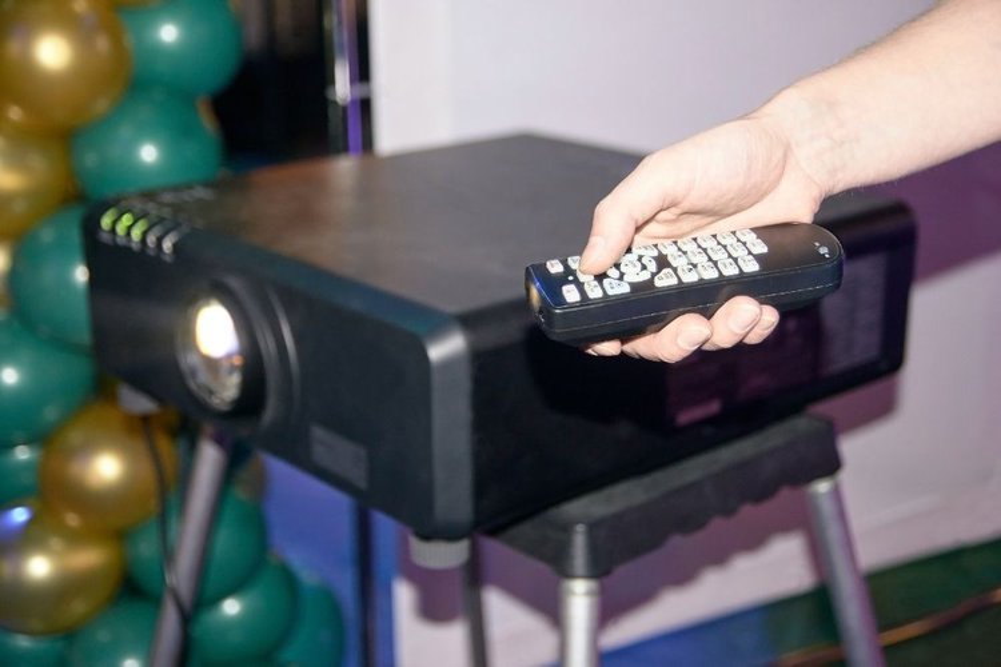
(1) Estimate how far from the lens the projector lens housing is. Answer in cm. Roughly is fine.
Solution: It's about 134 centimeters away.
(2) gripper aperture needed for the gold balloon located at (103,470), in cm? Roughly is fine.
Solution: 12 centimeters wide.
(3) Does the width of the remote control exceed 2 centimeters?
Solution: Yes.
